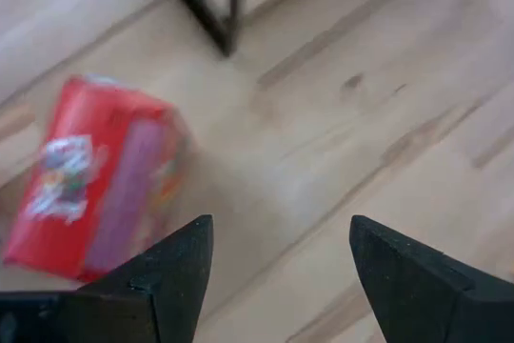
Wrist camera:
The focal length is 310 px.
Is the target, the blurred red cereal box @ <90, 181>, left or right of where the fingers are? left
